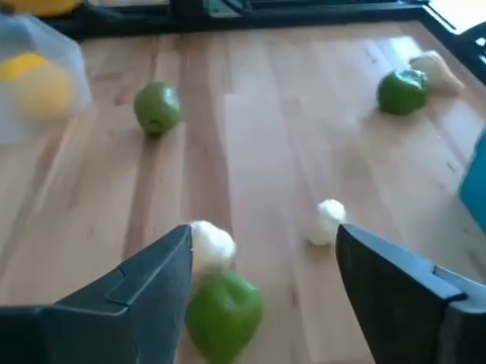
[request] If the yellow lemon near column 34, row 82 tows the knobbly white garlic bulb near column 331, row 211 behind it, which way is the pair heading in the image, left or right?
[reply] left
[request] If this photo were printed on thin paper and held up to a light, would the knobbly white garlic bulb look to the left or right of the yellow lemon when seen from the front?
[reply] right
